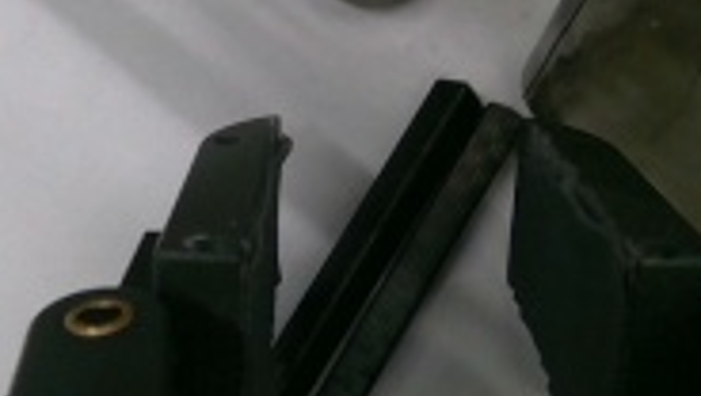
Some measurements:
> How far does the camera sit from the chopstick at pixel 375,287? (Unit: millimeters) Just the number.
114
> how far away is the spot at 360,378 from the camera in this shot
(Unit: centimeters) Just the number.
11.1
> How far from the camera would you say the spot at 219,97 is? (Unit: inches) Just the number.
4.7
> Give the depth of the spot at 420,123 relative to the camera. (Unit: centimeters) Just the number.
12.0
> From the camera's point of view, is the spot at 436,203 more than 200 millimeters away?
No
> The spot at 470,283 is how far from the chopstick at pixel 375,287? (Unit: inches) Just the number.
0.5
